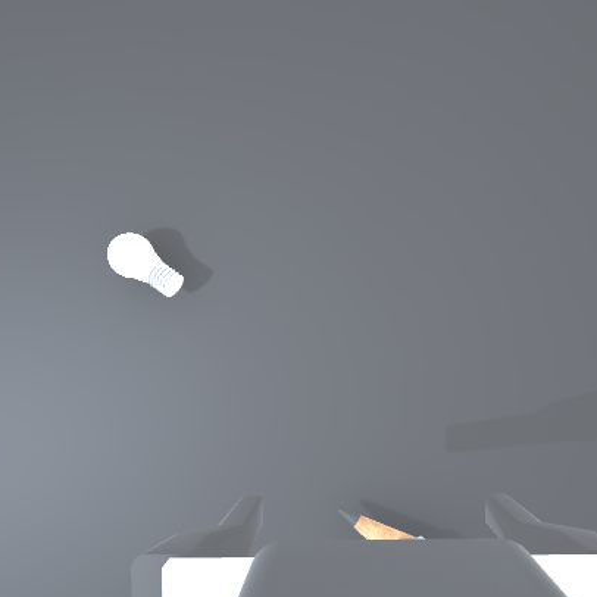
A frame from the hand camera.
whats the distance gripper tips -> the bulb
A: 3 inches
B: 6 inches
B
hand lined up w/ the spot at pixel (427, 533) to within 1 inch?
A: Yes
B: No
B
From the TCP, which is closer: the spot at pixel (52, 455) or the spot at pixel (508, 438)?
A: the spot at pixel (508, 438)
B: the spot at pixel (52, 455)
A
